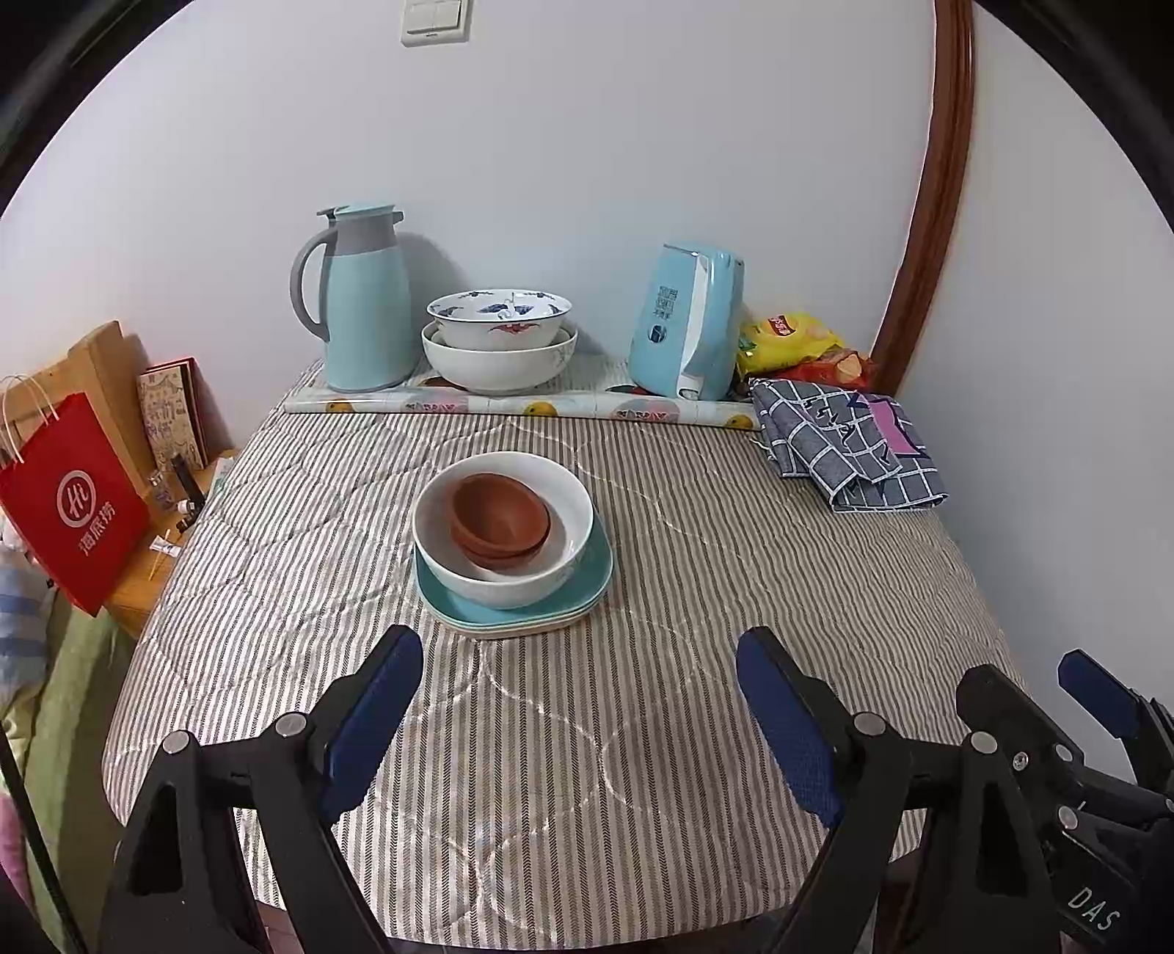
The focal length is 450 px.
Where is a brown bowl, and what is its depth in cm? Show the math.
Pixel: (499, 518)
Endpoints: (453, 491), (537, 550)
Size in the image = √((537 - 453)² + (550 - 491)²) = 103 px
Real size ≈ 7.2 cm
Distance = focal length · real size / size in the image = 450 · 7.2 / 103 = 31.5 cm
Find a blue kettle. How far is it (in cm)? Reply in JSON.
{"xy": [365, 299], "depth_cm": 45.4}
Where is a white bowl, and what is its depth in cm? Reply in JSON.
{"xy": [532, 581], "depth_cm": 26.4}
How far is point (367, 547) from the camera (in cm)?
35.7
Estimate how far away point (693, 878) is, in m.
0.198
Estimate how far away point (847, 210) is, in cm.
51.1
